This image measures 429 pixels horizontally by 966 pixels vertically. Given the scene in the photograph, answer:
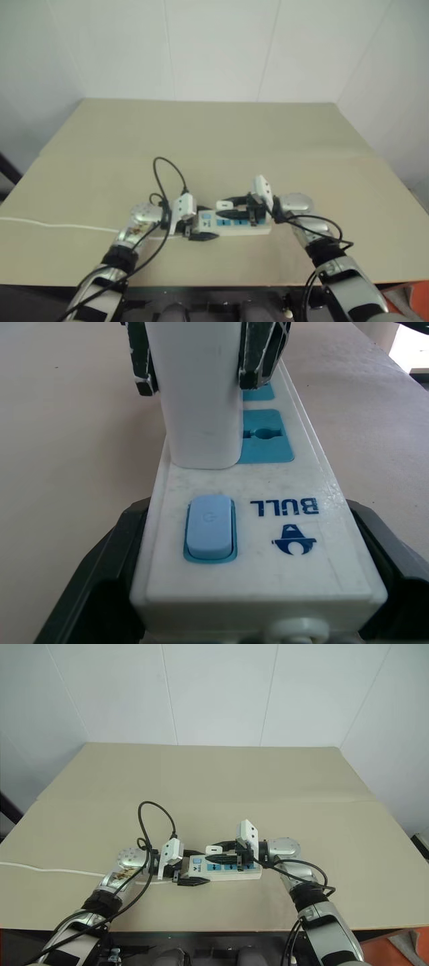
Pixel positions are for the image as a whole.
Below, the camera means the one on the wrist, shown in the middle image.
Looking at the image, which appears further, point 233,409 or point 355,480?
point 355,480

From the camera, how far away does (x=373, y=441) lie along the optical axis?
0.497 ft

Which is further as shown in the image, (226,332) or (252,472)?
(252,472)

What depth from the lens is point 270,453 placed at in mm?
90

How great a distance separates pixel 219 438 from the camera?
7.8cm

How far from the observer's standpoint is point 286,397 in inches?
4.67

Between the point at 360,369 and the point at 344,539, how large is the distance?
0.677 feet

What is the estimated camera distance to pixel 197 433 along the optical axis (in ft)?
0.26

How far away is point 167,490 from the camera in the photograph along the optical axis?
0.08m

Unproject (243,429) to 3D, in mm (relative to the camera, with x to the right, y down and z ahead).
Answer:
(11, -21, 101)

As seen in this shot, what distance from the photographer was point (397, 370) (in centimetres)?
21.6

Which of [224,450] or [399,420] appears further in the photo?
[399,420]

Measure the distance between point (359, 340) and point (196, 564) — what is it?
29.5 centimetres

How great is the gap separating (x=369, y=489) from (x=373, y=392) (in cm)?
10.5

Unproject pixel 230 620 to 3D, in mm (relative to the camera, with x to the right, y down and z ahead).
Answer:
(4, 33, 64)

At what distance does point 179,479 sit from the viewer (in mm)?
84

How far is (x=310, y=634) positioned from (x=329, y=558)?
0.02m
